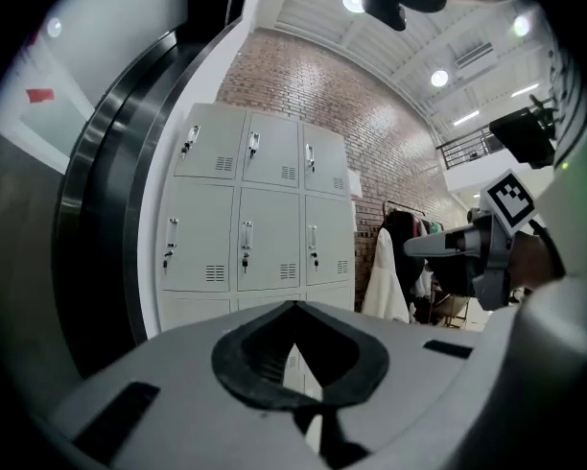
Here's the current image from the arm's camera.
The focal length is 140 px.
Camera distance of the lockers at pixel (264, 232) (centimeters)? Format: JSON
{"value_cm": 57.5}
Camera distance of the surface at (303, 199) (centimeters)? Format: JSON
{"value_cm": 65.5}
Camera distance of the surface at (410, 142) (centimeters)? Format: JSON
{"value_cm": 223.4}
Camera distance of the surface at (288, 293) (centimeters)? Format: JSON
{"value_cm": 58.3}
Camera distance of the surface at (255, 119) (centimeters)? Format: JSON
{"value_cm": 60.2}
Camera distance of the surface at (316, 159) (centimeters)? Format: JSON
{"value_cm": 71.0}
